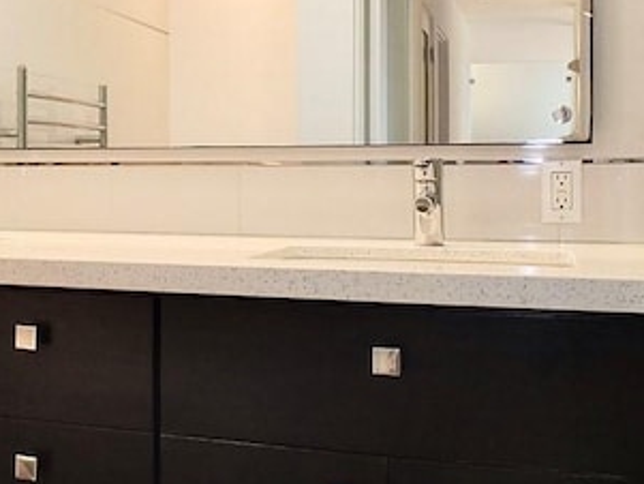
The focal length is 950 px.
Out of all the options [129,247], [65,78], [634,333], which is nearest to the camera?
[634,333]

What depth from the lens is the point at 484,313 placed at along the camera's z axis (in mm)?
1382

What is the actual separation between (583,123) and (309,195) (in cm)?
55

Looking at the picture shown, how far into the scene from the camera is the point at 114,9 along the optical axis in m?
2.08

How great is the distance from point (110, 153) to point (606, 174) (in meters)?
1.03

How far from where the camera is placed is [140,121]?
6.80 feet

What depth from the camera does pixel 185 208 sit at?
2.08 m

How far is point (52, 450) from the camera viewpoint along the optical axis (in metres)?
1.52

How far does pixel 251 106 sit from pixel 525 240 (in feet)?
2.02

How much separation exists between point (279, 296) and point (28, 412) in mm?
476

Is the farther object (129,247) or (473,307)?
(129,247)

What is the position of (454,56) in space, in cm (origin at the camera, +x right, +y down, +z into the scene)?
(26, -37, 193)

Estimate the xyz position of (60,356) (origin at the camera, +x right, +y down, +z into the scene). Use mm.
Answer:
(-423, 187, 1517)

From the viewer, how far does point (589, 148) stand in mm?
1901

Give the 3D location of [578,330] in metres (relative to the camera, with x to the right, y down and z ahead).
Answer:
(0.34, 0.12, 1.36)

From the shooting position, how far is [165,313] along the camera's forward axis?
1477mm

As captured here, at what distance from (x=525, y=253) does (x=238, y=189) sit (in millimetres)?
612

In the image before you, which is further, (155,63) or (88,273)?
(155,63)

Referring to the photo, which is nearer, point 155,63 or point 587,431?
point 587,431

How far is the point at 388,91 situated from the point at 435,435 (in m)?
0.79

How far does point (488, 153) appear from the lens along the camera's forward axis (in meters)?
1.93

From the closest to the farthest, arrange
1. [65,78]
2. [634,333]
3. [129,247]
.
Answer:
[634,333], [129,247], [65,78]

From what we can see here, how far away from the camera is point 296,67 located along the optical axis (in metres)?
1.99
